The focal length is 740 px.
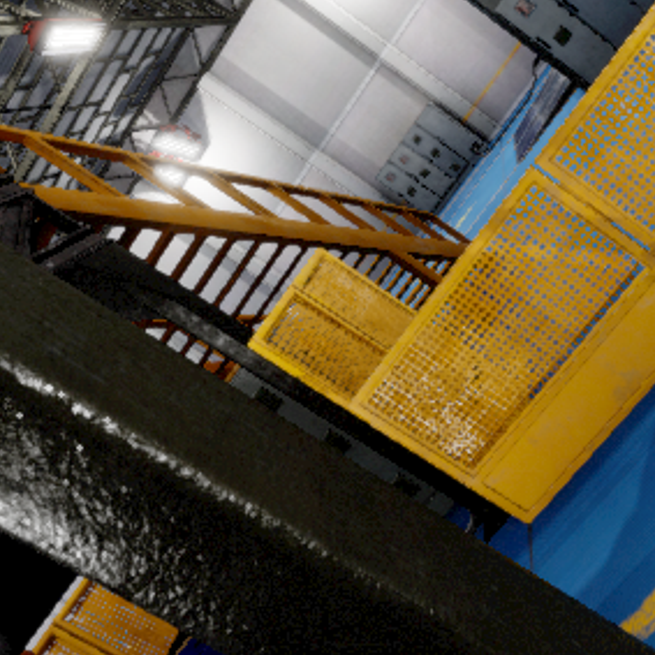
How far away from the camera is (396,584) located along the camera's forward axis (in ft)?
2.90

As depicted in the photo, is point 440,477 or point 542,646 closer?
point 542,646

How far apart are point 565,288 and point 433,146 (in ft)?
58.4

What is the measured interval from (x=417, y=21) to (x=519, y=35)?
32.7 feet

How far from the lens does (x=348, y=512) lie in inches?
36.7

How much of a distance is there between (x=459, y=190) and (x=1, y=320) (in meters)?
21.0

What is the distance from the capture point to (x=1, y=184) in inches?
211

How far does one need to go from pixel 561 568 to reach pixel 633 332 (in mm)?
1471

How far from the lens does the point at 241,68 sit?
2233cm

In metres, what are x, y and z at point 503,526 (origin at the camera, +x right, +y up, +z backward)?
(1.32, -1.43, -5.46)

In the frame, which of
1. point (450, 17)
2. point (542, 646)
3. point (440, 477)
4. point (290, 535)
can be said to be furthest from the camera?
point (450, 17)

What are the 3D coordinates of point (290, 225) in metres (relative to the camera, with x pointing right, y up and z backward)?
(-0.32, 1.10, -7.96)

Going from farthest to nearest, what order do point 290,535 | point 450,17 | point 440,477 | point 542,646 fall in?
point 450,17
point 440,477
point 542,646
point 290,535

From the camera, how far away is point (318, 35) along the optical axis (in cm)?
2143

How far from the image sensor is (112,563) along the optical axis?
3.00ft

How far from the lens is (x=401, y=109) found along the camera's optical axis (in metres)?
21.8

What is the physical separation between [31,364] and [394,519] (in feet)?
1.47

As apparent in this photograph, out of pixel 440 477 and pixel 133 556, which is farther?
pixel 440 477

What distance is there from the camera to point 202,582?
90 centimetres

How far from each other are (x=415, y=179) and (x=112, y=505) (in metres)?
21.7

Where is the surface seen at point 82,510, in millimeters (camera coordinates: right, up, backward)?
(-244, -185, -892)

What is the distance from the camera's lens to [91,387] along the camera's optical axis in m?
0.88

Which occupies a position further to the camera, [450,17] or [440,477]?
[450,17]
